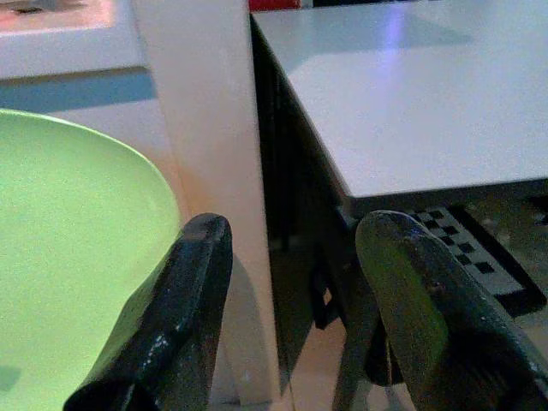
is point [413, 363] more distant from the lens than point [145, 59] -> No.
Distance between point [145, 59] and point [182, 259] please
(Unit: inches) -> About 11.7 inches.
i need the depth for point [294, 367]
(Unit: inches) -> About 33.2 inches.
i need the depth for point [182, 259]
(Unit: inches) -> About 2.9 inches.
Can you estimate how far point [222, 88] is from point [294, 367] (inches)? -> About 28.8 inches.
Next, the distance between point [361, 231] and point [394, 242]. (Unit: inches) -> About 0.9 inches.
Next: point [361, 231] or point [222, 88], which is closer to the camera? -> Point [361, 231].
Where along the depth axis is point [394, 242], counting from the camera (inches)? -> About 3.2 inches.
